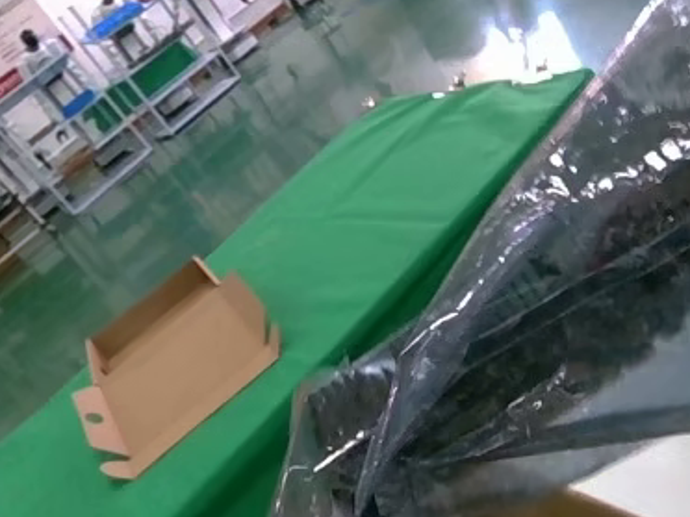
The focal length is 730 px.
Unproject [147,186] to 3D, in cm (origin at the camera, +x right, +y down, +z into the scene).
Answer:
(-164.9, -60.3, 602.5)

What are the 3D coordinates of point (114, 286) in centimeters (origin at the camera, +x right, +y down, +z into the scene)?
(-141.8, 17.1, 443.1)

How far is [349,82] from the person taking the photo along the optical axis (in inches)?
197.90

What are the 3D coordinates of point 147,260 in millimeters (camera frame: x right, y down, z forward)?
(-1224, 11, 4480)

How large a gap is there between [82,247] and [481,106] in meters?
4.998

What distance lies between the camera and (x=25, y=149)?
652.7cm

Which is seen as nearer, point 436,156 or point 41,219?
point 436,156

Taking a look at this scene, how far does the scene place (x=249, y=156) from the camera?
5001mm

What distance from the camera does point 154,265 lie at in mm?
4285

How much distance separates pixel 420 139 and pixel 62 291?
429.7 centimetres

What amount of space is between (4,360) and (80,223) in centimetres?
210.9

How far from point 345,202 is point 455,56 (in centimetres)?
328.3

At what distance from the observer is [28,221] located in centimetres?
668.0

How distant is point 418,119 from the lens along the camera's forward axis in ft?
4.356

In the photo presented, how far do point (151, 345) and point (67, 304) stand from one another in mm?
3855

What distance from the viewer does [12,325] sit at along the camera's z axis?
16.517 feet

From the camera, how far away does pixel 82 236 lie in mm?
5933

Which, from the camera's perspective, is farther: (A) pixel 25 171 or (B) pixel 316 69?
(A) pixel 25 171

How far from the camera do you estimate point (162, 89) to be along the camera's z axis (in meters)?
6.799

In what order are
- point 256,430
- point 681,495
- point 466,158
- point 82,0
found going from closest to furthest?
point 681,495 → point 256,430 → point 466,158 → point 82,0

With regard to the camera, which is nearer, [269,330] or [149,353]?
[269,330]

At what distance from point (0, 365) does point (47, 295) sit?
0.797 metres

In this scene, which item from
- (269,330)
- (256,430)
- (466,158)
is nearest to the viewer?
(256,430)
